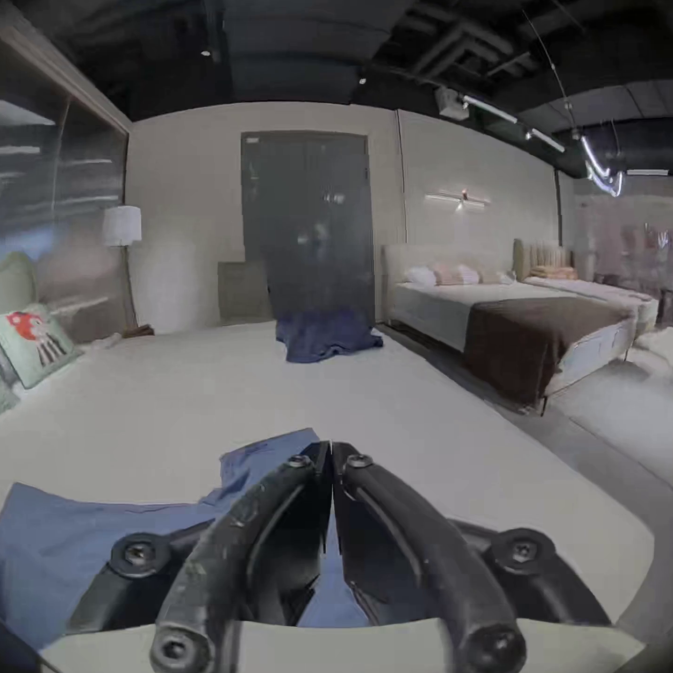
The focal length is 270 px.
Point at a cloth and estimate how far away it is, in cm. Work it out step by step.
Location: (311, 335)
Edges: (283, 343), (368, 323)
Span in the image = √((368 - 283)² + (343 - 323)²) = 87 px
Actual span ≈ 32.2 cm
Distance = focal length × actual span / span in the image = 270 × 32.2 / 87 = 99.9 cm
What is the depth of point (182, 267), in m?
2.495
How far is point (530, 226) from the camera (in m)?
3.431
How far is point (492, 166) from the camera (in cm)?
300.4
